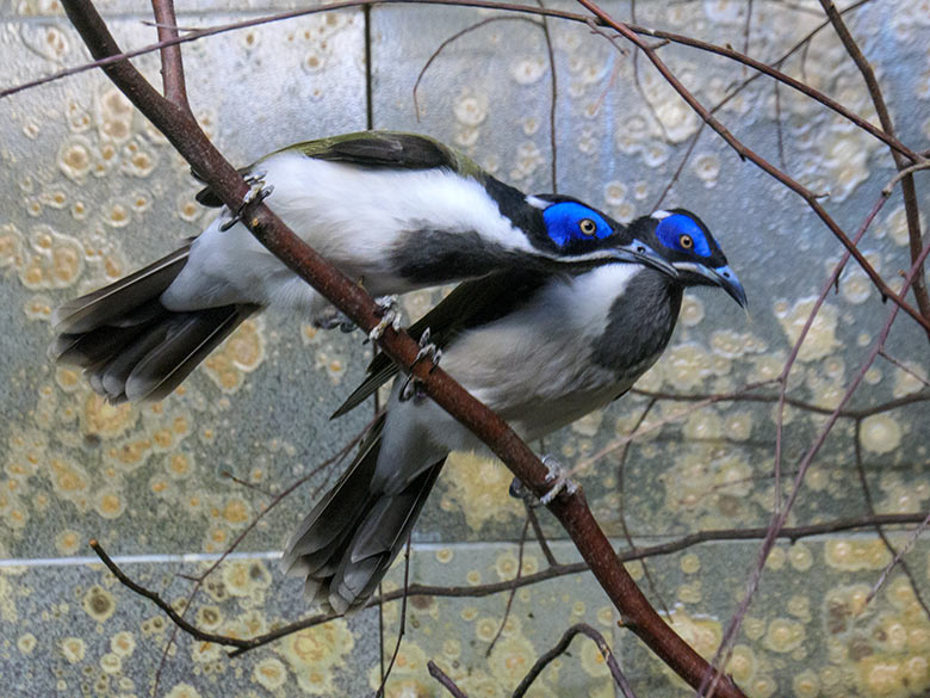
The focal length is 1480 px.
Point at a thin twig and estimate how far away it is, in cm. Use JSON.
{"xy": [402, 621], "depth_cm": 71.0}
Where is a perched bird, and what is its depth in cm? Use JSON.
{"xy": [351, 227], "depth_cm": 67.8}
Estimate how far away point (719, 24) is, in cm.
93.0
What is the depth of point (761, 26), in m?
0.932
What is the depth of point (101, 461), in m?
0.948
